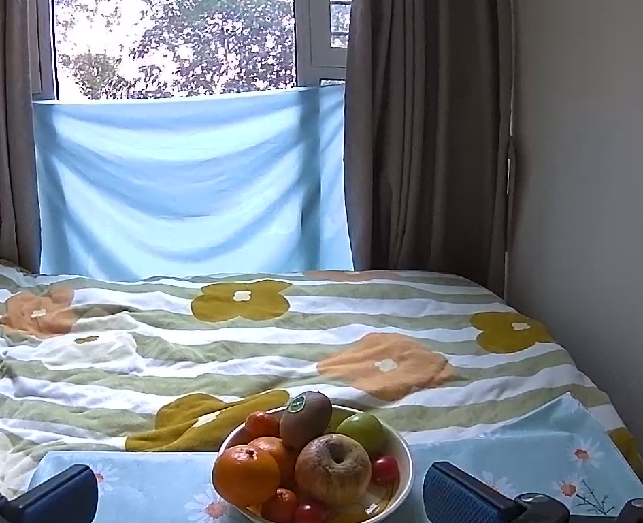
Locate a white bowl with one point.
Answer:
(397,498)

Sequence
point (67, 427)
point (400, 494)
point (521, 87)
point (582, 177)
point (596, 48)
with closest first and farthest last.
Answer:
point (400, 494), point (67, 427), point (596, 48), point (582, 177), point (521, 87)

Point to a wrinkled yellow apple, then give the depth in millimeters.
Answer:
(334, 468), 422 millimeters

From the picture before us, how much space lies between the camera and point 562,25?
1.214 metres

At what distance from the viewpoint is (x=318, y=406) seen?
480mm

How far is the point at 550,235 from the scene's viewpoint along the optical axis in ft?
4.613

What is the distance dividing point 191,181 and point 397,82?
0.764 m

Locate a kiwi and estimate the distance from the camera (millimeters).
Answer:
(305, 420), 469 millimeters

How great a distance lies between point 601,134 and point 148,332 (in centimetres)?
124.2

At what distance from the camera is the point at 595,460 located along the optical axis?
0.512 meters

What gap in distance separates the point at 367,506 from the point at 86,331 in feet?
3.174

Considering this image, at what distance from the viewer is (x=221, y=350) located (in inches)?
43.62

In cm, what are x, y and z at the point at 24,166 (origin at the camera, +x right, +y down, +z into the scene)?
(-98.5, -36.4, 149.8)

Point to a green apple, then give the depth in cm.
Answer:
(363, 432), 50.2 cm

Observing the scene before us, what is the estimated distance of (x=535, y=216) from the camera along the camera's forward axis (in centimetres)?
148.4

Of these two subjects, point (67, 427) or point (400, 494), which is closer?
point (400, 494)

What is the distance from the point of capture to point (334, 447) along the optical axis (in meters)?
0.445

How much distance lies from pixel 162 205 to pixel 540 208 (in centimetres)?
124.1

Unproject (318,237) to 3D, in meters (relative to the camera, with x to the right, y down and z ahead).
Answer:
(-0.012, -0.088, 1.837)

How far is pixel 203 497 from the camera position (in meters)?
0.457

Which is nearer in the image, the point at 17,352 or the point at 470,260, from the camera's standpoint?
the point at 17,352
